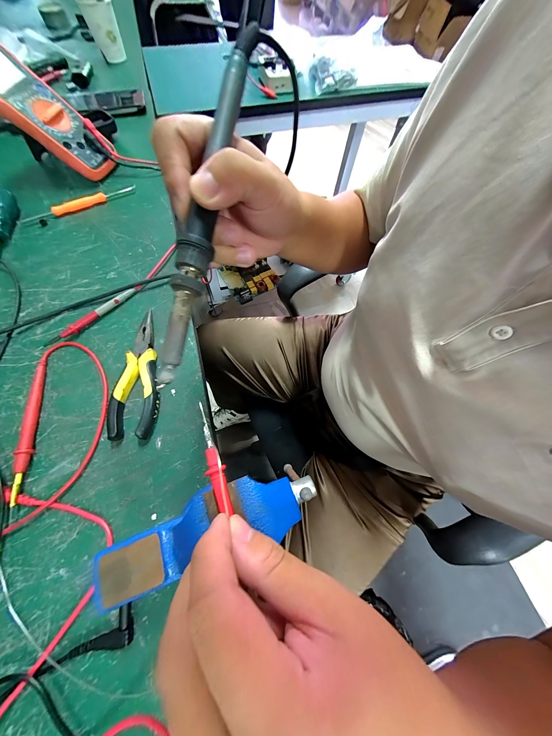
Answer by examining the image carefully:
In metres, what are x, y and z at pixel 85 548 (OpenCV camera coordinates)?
(-0.171, 0.162, 0.215)

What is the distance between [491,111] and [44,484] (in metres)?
0.470

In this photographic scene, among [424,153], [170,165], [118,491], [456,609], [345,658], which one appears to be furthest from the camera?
[456,609]

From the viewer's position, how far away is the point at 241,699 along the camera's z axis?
6.9cm

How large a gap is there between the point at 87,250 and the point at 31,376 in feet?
0.646

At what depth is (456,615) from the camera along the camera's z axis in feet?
2.508

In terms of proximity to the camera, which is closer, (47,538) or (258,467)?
(47,538)

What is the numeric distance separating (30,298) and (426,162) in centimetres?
46.8

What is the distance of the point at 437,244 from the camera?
195 mm

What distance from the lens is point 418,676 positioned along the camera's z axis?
3.70 inches

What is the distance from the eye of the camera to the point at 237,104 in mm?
149

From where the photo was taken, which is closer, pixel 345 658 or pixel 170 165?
pixel 345 658

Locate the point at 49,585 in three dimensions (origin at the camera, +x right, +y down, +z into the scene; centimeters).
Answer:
(-19.4, 18.6, 20.5)

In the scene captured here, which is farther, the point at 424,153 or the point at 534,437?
the point at 424,153

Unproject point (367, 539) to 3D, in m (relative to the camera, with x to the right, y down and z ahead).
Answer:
(0.152, 0.285, 0.398)

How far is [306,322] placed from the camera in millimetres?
562

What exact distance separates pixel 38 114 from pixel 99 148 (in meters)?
0.072

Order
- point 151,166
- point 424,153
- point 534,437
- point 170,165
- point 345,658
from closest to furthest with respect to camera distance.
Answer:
point 345,658, point 170,165, point 534,437, point 424,153, point 151,166

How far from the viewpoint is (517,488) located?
18.6 cm

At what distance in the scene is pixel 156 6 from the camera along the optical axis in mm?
1079

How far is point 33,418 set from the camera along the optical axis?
251 millimetres

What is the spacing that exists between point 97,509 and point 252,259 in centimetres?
26.8

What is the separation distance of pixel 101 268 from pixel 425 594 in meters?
1.262
